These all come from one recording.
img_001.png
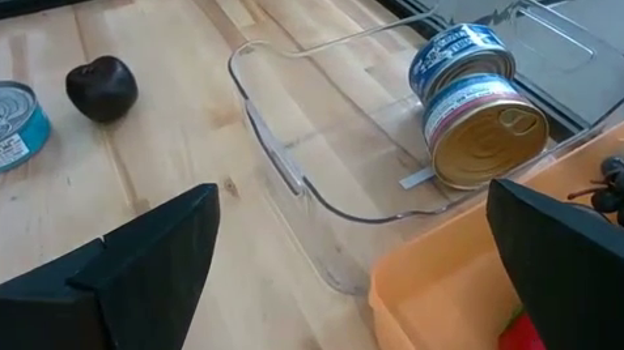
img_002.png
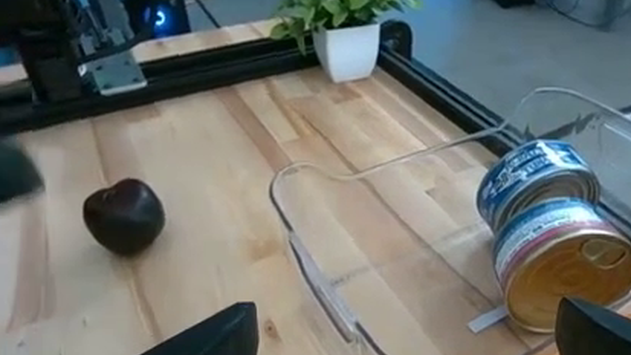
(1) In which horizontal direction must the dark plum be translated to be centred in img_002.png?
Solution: right
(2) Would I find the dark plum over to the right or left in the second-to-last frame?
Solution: left
